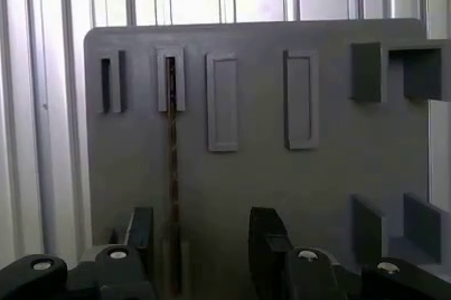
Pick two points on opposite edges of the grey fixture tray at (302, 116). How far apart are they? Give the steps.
Physical size ~ 20.7 cm
Edges: (91, 185), (428, 174)
Size in pixels = sqrt((428 - 91)**2 + (185 - 174)**2) = 337 px
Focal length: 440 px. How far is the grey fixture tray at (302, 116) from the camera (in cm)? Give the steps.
Distance from the camera = focal length * physical size / size in pixels = 440 * 20.7 / 337 = 27.0 cm
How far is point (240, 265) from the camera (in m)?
0.272
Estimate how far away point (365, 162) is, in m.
0.268
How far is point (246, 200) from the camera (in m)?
0.269
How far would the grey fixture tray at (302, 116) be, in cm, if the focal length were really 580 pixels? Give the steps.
Distance from the camera = focal length * physical size / size in pixels = 580 * 20.7 / 337 = 35.6 cm
